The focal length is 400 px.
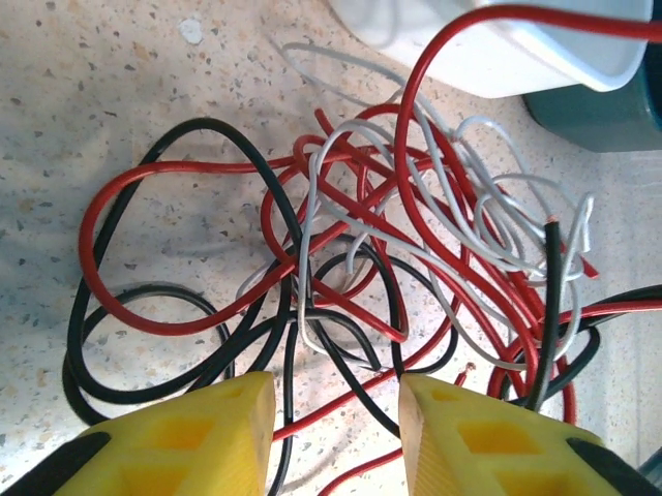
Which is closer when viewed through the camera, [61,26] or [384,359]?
[61,26]

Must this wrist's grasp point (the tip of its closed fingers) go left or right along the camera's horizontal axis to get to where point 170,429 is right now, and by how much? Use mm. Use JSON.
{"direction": "left", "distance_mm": 30}

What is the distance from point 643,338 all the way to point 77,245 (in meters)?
0.531

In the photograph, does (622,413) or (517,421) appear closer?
(517,421)

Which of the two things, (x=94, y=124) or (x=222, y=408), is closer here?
(x=222, y=408)

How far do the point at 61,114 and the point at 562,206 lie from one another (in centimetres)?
30.8

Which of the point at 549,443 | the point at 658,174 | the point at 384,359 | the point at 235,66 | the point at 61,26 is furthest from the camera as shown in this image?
the point at 658,174

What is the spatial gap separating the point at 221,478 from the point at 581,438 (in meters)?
0.055

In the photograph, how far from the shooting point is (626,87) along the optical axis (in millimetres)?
200

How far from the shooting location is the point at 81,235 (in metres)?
0.107

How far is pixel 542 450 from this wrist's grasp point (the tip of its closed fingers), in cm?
4.5

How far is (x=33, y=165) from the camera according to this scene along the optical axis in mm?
103

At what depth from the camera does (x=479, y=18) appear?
3.83 inches

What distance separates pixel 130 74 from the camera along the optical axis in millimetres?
116

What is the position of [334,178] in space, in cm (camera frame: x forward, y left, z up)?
(16.4, -0.1, 2.8)

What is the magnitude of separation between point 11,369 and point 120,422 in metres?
0.057

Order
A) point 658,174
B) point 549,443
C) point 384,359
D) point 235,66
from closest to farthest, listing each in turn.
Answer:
point 549,443, point 235,66, point 384,359, point 658,174

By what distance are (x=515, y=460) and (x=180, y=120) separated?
12.3 cm

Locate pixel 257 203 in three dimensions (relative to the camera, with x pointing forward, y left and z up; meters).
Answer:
(0.143, 0.026, 0.016)

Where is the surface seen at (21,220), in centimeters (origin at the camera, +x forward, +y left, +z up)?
(10.2, 7.9, 0.7)

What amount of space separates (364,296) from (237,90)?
0.317 ft

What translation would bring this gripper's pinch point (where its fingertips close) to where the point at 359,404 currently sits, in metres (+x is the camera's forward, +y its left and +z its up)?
(0.083, -0.011, -0.035)

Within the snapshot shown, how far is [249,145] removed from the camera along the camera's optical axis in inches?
4.73

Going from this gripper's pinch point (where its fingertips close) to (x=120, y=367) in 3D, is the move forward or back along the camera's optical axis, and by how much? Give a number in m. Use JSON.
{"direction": "forward", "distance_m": 0.024}

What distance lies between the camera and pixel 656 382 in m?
0.466

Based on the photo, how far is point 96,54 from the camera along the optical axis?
0.111 metres

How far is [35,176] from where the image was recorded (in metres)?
0.103
